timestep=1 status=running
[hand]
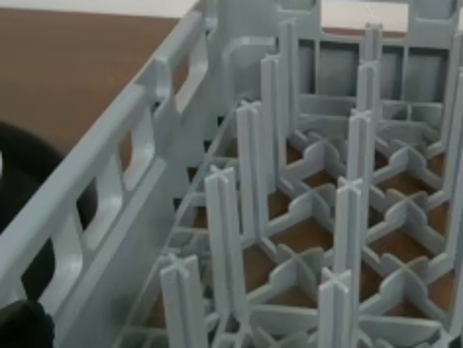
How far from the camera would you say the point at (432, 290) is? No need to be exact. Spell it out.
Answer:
three hundred twelve millimetres
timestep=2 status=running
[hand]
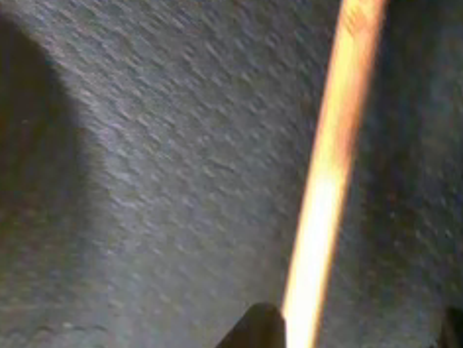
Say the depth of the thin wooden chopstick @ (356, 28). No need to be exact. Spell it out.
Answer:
one hundred twenty-four millimetres
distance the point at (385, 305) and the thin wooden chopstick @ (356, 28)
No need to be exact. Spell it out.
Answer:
sixty-four millimetres
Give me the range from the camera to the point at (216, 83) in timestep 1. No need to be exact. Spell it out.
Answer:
four hundred thirty millimetres
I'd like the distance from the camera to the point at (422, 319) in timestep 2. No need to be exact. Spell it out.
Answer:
one hundred forty-five millimetres
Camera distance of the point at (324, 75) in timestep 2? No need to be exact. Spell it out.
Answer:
one hundred thirty-five millimetres
